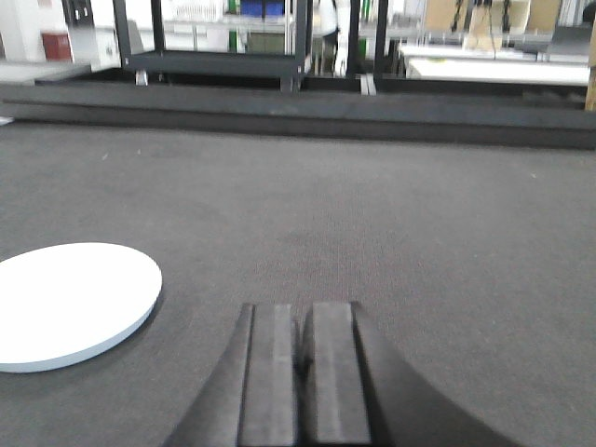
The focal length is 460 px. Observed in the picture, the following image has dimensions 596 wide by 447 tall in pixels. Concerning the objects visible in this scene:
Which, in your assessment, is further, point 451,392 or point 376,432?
point 451,392

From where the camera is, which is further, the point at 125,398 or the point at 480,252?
the point at 480,252

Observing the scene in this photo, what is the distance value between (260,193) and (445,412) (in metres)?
0.654

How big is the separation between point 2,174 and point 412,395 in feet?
2.793

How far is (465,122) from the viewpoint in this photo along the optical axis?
941 millimetres

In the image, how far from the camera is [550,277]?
0.516 meters

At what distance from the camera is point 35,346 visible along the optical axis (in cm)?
38.4

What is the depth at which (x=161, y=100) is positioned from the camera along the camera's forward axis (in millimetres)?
999

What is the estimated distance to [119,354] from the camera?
1.300ft

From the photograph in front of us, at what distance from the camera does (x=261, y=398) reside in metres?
0.080

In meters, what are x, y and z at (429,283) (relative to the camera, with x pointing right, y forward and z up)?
(0.145, 0.503, -0.082)

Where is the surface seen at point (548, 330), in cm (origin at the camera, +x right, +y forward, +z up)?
(23.6, 43.7, -11.4)

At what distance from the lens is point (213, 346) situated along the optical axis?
40.6cm

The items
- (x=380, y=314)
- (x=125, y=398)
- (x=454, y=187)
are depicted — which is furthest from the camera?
(x=454, y=187)

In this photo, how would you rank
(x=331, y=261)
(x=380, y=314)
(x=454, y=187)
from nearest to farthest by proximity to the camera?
(x=380, y=314)
(x=331, y=261)
(x=454, y=187)

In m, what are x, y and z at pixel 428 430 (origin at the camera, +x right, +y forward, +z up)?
(0.019, 0.068, -0.033)

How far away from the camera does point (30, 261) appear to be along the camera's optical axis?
487 millimetres

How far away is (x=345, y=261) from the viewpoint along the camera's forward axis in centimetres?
54.1

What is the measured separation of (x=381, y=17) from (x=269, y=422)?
1.989m

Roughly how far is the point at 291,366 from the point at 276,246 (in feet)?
1.583

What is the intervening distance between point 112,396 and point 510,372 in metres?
0.322

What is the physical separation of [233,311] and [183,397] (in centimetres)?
10.8

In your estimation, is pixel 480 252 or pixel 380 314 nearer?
pixel 380 314
